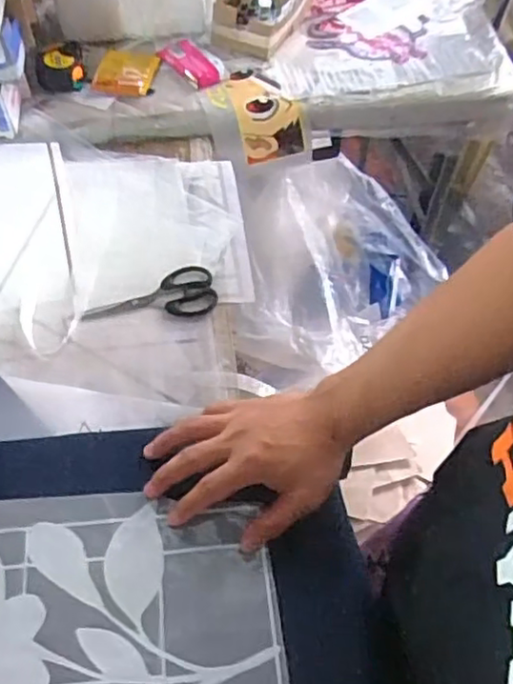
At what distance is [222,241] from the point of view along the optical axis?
84.2 cm

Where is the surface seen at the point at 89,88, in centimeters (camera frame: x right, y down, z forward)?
(-26.7, -39.8, 96.4)

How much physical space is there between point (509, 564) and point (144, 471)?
0.982 ft

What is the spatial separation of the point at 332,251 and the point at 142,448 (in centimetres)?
86.5

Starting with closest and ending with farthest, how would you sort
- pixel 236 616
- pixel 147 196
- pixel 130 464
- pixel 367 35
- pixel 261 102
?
pixel 236 616 → pixel 130 464 → pixel 147 196 → pixel 261 102 → pixel 367 35

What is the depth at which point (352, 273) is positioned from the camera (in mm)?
1342

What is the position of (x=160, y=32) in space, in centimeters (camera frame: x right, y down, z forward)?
(-16.7, -52.0, 104.4)

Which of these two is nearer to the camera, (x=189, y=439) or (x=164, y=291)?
(x=189, y=439)

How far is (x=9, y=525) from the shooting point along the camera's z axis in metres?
0.504

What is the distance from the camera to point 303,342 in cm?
121.7

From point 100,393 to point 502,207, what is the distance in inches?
66.79

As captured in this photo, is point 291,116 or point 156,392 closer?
point 156,392

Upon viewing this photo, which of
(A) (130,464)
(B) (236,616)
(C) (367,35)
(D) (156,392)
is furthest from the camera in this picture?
(C) (367,35)

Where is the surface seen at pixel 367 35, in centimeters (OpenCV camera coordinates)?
(18.0, -51.6, 107.8)

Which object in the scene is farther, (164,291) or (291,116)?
(291,116)

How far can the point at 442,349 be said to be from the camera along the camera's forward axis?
0.468m

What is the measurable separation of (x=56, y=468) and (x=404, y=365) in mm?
301

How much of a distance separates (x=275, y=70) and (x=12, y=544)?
81.9 centimetres

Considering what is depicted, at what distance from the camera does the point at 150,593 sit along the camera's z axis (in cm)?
48.5

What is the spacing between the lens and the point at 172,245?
83.3cm

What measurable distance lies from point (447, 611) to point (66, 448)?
325 mm

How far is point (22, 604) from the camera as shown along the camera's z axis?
1.555 ft

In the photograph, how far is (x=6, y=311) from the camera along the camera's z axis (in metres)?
0.766
